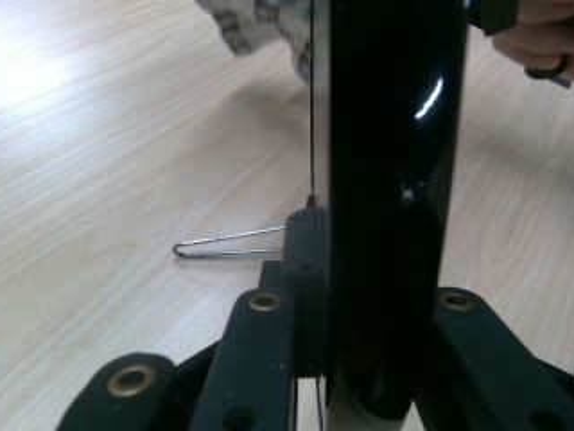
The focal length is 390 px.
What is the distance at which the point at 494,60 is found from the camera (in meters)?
0.39

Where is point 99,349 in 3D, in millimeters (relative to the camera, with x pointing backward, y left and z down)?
(-177, 84, 60)

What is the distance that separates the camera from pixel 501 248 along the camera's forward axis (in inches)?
9.61

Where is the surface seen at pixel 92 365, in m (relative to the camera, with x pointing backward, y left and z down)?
(-0.172, 0.085, 0.065)

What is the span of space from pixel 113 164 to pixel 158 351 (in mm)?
119

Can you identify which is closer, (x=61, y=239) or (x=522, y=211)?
(x=61, y=239)

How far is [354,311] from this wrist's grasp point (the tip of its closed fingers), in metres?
0.05

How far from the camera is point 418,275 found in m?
0.06

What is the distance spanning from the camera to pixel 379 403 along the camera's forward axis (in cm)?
6.8

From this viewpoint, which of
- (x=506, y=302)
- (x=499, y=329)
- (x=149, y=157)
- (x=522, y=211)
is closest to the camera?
(x=499, y=329)

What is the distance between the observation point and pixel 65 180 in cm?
22.7

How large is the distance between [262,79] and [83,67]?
0.13 meters

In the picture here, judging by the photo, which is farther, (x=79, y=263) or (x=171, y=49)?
(x=171, y=49)

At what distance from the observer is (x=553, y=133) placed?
32.8 cm

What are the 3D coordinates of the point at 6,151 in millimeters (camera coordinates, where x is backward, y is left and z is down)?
(-233, 165, -37)

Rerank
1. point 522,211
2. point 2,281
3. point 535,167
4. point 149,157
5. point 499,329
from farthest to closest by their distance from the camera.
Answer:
point 535,167 > point 522,211 > point 149,157 > point 2,281 > point 499,329

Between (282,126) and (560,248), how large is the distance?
0.21 meters

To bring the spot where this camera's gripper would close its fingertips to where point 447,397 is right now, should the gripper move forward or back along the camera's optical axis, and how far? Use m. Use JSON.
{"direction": "back", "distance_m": 0.048}

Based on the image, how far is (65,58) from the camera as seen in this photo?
291mm

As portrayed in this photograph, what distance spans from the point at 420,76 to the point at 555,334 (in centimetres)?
23.0

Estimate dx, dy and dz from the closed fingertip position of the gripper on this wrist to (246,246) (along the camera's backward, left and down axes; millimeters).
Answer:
(-106, 36, 10)

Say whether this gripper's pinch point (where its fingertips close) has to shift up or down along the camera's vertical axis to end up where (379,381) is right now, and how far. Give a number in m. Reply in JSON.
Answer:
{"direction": "down", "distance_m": 0.021}

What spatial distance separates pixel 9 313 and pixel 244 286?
10.7 cm

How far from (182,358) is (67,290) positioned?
6.6 cm

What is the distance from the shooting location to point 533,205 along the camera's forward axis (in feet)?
0.89

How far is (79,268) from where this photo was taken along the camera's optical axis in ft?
0.65

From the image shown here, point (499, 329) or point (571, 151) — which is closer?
point (499, 329)
